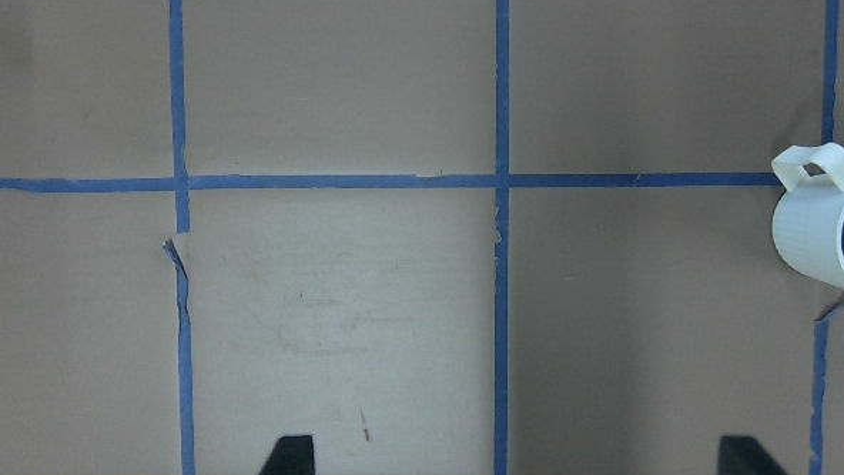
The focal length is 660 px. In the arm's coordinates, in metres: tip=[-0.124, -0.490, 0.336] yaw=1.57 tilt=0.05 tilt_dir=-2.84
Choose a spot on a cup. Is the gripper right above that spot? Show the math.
Cup: at (841, 218)
Going straight down, the gripper lands at: (483, 265)
Gap right in the image ≈ 0.215 m
Gap up in the image ≈ 0.040 m
Image right, in the arm's axes = (cos(yaw), sin(yaw)) = (cos(1.57), sin(1.57)) = (0.001, 1.000)
Image up, in the arm's axes = (-sin(yaw), cos(yaw)) = (-1.000, 0.001)
Move = gap right * image right + gap up * image up = 0.215 * (0.001, 1.000) + 0.040 * (-1.000, 0.001) = (-0.040, 0.215) m
New position = tip + move = (-0.124, -0.490) + (-0.040, 0.215) = (-0.164, -0.275) m
Length of the move = sqrt((-0.040)^2 + 0.215^2) = 0.219 m
Lined up (within 0.02 m)? 0.219 >= 0.02, so no
